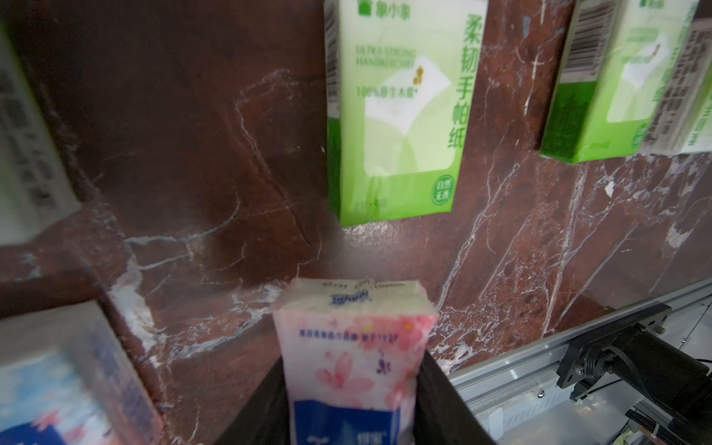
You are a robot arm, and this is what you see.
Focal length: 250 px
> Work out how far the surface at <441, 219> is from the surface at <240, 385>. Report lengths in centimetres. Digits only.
14.6
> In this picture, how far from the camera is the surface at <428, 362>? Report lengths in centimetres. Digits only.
8.2
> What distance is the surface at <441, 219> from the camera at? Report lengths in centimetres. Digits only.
14.9
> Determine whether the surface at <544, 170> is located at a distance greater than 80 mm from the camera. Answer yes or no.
Yes.
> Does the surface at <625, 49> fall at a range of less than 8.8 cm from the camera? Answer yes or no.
No.
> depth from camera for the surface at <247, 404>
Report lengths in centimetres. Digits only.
6.7
